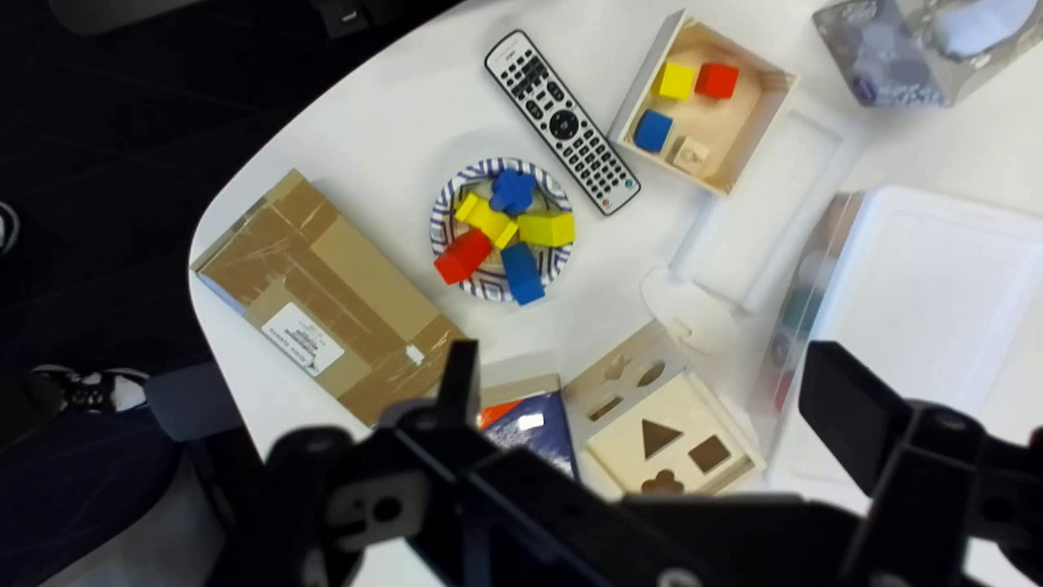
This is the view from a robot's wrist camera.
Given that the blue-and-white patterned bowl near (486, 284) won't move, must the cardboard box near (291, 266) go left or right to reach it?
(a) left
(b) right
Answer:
b
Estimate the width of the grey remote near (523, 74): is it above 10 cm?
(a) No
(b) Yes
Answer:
a
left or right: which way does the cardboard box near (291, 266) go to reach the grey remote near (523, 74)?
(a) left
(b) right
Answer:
b
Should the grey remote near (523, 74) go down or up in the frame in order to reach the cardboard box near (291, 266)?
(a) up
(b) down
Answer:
b
